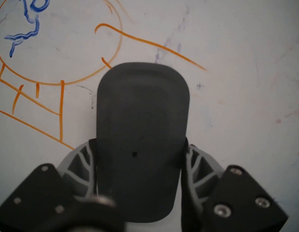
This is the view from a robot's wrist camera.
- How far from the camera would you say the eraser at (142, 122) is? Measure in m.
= 0.09
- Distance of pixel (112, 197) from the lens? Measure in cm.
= 11
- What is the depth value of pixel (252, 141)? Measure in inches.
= 5
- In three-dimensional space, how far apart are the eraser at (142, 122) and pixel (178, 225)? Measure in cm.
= 13
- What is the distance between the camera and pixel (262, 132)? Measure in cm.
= 12
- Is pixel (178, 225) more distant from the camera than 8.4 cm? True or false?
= True.
